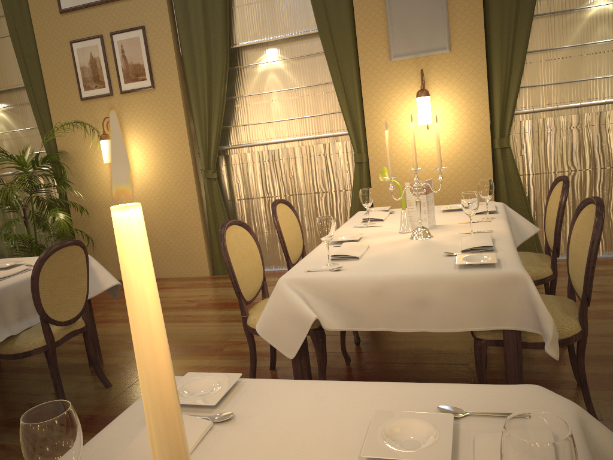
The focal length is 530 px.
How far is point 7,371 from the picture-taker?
370 cm

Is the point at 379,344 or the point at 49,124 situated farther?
the point at 49,124

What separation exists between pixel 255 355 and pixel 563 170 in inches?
131

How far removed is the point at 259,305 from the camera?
2886 mm

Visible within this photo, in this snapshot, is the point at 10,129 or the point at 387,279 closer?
the point at 387,279

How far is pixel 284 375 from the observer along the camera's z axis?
10.2ft

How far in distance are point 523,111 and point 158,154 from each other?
3.59m

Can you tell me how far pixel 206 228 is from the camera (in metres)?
5.70

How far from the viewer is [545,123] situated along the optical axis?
463 cm

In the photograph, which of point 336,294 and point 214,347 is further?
point 214,347

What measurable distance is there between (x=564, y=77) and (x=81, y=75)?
15.6ft

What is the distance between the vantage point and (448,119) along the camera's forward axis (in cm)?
468

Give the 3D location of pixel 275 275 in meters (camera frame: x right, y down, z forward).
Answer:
(-0.32, 0.46, 5.41)

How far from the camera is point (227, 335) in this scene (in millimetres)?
3864

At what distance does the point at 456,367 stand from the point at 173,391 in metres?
2.87

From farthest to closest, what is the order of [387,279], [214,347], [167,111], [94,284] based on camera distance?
[167,111] → [214,347] → [94,284] → [387,279]

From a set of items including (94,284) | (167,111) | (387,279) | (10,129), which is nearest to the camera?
(387,279)

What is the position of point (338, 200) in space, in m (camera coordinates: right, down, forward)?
(0.32, -0.30, 5.30)

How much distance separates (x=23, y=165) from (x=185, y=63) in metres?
1.92

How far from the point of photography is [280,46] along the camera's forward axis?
521 centimetres

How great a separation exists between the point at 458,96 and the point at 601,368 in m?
2.66

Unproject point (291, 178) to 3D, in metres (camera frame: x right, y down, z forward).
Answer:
(-0.15, -0.52, 5.41)

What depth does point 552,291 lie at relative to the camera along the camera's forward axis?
9.95 feet
